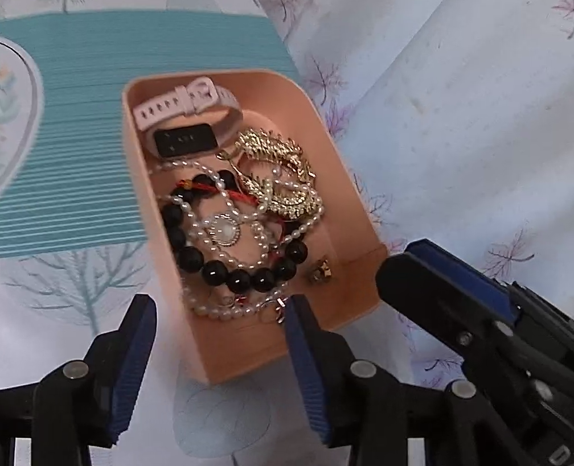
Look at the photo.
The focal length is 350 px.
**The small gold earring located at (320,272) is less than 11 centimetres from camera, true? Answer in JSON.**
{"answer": false}

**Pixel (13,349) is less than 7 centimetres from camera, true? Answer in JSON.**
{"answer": false}

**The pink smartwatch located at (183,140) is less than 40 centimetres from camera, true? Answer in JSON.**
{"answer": true}

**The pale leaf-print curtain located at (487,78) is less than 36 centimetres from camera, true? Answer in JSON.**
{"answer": true}

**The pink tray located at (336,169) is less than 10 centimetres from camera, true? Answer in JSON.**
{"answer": false}

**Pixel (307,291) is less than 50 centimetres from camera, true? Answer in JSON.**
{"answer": true}

